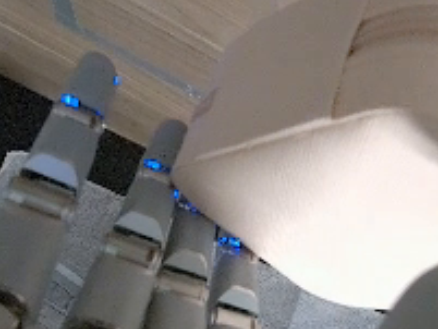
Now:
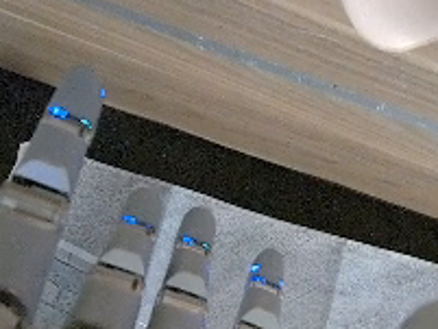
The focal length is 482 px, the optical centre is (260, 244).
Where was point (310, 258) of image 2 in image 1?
[272, 293]
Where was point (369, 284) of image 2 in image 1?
[320, 326]
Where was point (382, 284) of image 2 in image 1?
[333, 327]
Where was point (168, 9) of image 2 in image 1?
[165, 59]
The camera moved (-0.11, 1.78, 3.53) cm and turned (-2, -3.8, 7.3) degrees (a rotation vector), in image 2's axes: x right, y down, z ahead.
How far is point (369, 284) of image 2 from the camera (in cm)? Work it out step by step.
Same point in image 1: (320, 326)
Lens distortion: small, but non-square pixels can throw off triangulation
Depth by eye ≈ 60.8 cm
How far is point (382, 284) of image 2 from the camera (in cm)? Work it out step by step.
Same point in image 1: (333, 327)
Lens distortion: small, but non-square pixels can throw off triangulation
Depth by eye ≈ 61.1 cm
